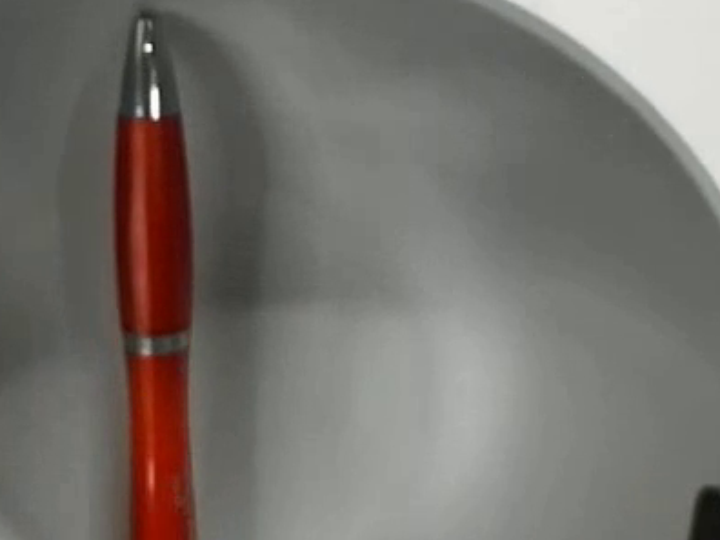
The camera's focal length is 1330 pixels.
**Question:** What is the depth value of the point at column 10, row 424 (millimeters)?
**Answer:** 245 mm.

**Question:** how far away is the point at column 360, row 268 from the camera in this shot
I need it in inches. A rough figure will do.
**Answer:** 10 in from the camera.

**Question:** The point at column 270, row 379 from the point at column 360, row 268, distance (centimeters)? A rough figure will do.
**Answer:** About 3 cm apart.

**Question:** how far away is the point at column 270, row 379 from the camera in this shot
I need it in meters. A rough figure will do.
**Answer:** 0.25 m or so.

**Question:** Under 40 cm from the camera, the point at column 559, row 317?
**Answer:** Yep

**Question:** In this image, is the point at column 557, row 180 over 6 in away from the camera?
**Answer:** Yep

